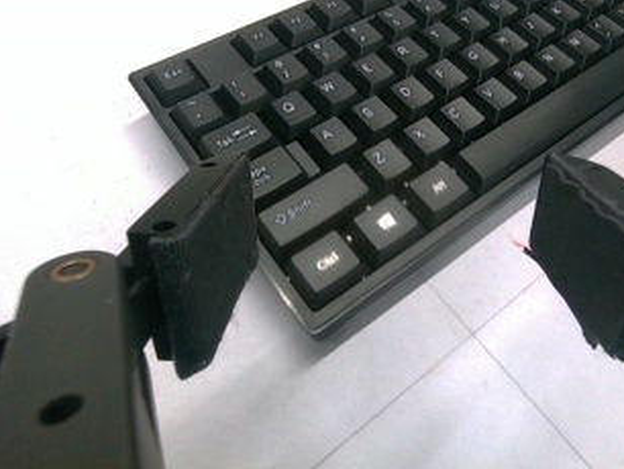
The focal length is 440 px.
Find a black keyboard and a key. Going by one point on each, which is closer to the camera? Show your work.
Black keyboard: at (398, 94), depth ≈ 17.1 cm
Key: at (308, 211), depth ≈ 14.4 cm
Depths: 14.4 < 17.1
Closer to the camera: key
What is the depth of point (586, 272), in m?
0.089
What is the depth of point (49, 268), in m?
0.073
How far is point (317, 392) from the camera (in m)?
0.133
